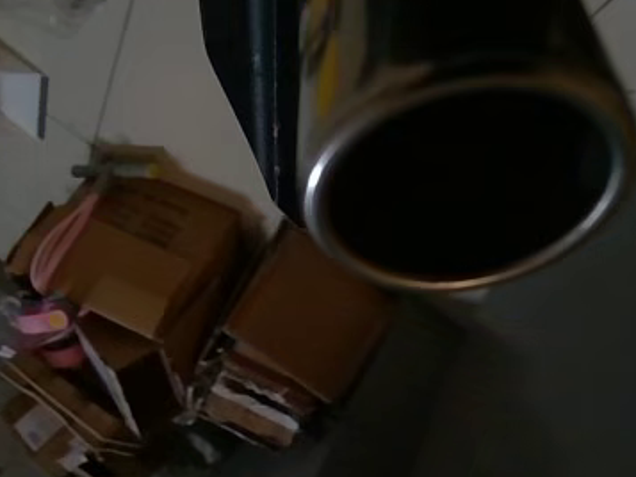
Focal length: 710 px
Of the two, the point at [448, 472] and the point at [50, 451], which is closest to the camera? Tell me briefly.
The point at [448, 472], by the look of it.

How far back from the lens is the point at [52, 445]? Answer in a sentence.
The point at [52, 445] sits about 1.31 metres away.

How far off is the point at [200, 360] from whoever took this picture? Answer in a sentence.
That's 1.30 metres.

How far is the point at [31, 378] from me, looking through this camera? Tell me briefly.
Depth: 1.28 metres.

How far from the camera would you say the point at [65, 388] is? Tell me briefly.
About 1.29 metres from the camera.

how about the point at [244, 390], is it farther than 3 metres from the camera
no

